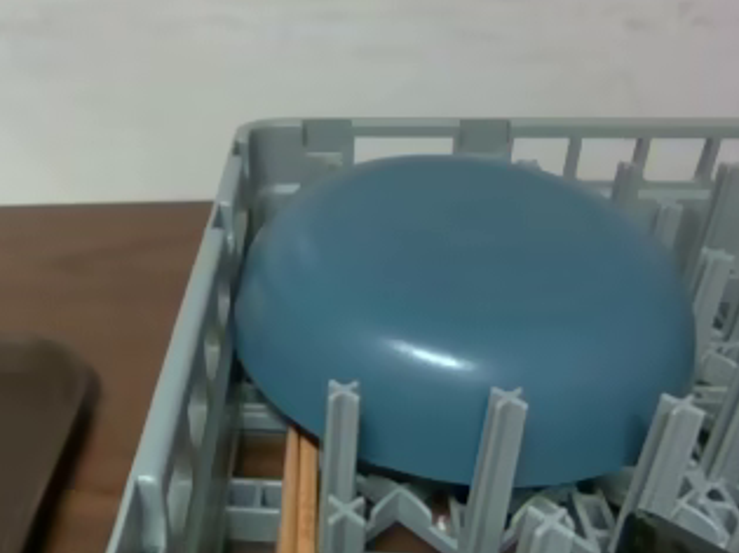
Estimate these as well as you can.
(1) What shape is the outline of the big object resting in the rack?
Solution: Rounded, like an oval
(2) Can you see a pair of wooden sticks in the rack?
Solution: Yes, two thin wooden sticks are lying in the rack.
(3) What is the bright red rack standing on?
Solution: The rack is grey, on a brown wooden surface.
(4) Find the depth of the spot at 158,500. (in inches) A rough figure will do.
Solution: 8
(5) Between the blue dish at 460,312 and the spot at 52,106, what's closest to the camera?
Solution: blue dish at 460,312
